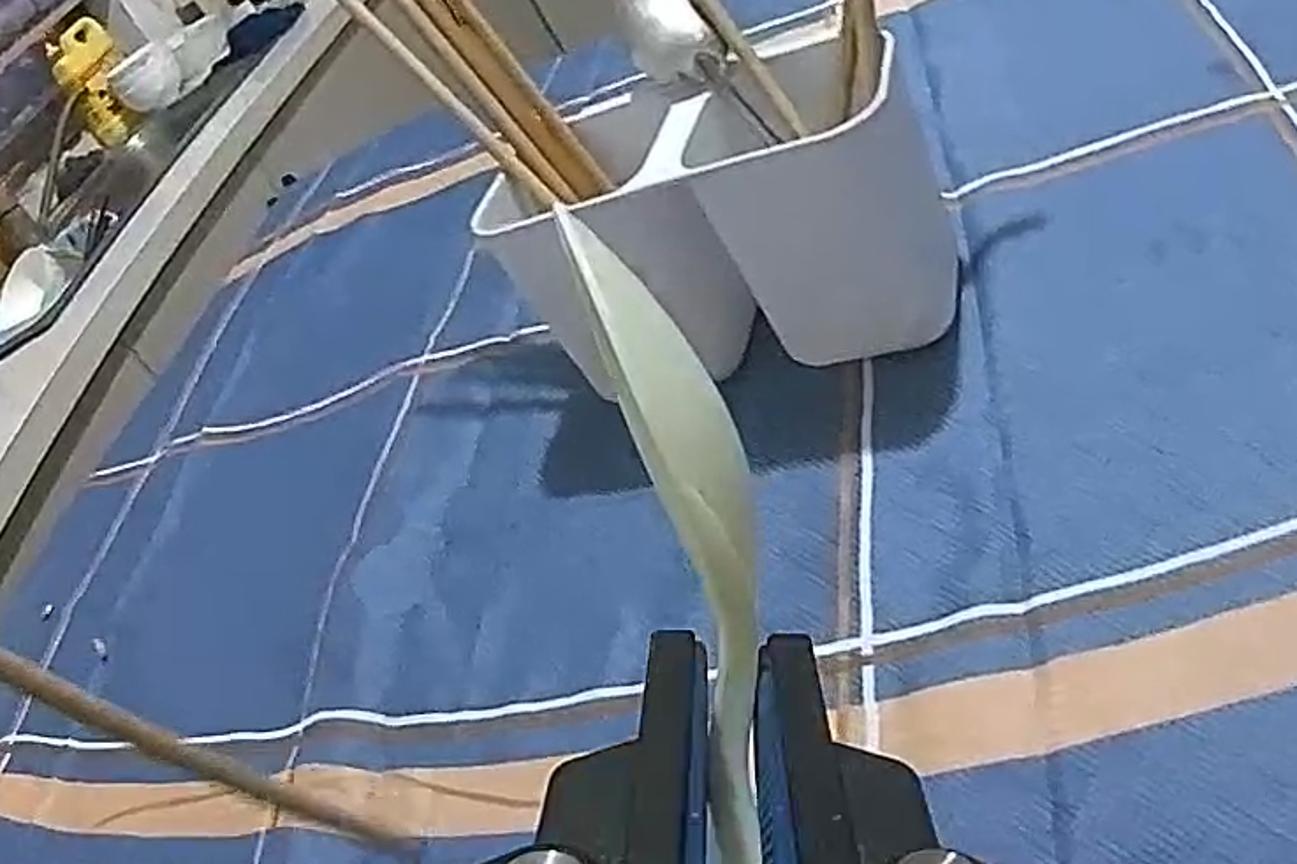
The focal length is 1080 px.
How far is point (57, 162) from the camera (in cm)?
156.1
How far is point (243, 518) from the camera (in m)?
0.49
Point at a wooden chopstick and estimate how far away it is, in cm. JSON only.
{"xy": [734, 51], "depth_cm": 37.2}
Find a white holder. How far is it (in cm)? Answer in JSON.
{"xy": [842, 234], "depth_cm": 34.1}
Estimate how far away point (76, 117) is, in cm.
166.0
